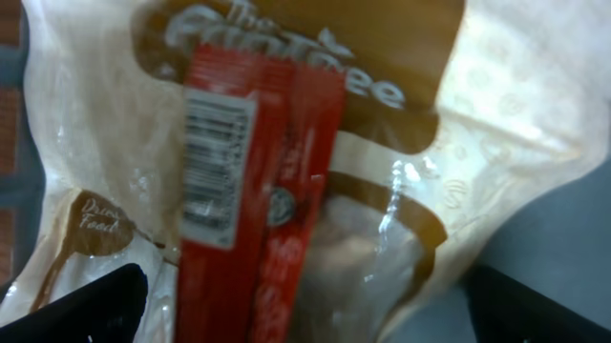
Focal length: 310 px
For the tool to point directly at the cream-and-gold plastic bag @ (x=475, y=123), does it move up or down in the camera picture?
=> up
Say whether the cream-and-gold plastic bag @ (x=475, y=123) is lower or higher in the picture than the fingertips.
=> higher
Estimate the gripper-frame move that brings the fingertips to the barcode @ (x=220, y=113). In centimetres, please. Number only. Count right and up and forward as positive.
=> -1.6, +5.6, -1.0
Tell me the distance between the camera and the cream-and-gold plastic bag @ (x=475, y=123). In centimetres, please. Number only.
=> 7.3
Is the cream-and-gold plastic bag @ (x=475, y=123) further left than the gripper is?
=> no
